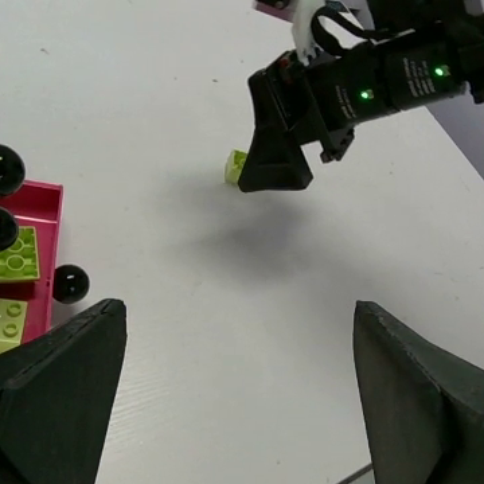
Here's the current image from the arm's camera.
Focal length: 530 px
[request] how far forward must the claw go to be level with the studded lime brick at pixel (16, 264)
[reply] 0.158m
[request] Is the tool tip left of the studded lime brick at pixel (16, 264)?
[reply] no
